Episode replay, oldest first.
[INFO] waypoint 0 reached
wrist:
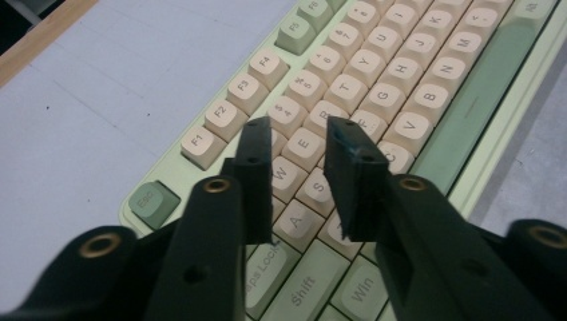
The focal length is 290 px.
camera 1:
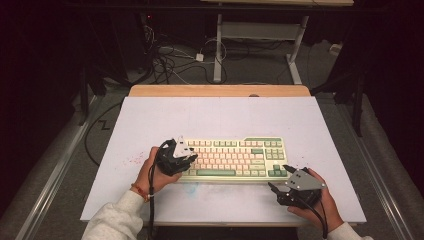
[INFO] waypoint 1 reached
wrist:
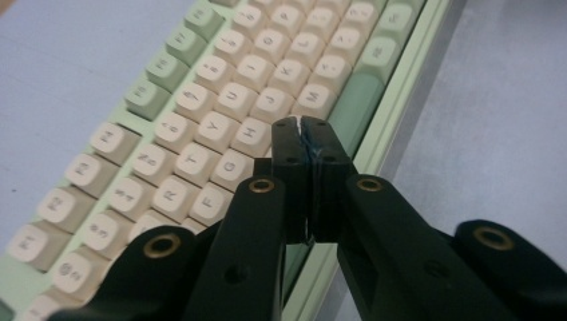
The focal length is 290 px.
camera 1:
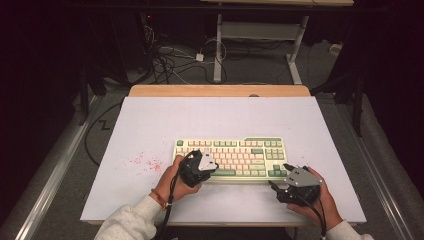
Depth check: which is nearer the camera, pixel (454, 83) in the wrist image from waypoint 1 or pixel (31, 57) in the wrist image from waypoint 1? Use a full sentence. For pixel (454, 83) in the wrist image from waypoint 1 versus pixel (31, 57) in the wrist image from waypoint 1, closer to the camera is pixel (454, 83) in the wrist image from waypoint 1.
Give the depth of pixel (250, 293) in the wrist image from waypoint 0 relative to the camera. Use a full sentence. Measured from the camera, pixel (250, 293) in the wrist image from waypoint 0 is 0.117 meters away.
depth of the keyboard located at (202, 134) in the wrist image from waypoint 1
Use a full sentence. Seen from the camera, the keyboard located at (202, 134) in the wrist image from waypoint 1 lies at a depth of 0.140 meters.
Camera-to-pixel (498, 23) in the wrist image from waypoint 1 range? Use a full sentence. Judging by eye, pixel (498, 23) in the wrist image from waypoint 1 is 0.169 meters from the camera.
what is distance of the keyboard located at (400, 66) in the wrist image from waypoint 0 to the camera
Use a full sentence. From the lens, the keyboard located at (400, 66) in the wrist image from waypoint 0 is about 0.149 meters away.
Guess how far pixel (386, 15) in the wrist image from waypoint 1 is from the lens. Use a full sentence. Judging by eye, pixel (386, 15) in the wrist image from waypoint 1 is 0.151 meters from the camera.
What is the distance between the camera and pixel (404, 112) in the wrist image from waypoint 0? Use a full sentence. Pixel (404, 112) in the wrist image from waypoint 0 sits 0.141 meters from the camera.
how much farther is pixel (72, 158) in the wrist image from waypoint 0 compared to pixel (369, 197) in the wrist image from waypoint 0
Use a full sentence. Pixel (72, 158) in the wrist image from waypoint 0 is more remote from the camera than pixel (369, 197) in the wrist image from waypoint 0 by 0.133 meters.
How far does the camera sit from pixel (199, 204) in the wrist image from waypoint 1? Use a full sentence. Along the camera's viewing axis, pixel (199, 204) in the wrist image from waypoint 1 is 0.128 meters out.
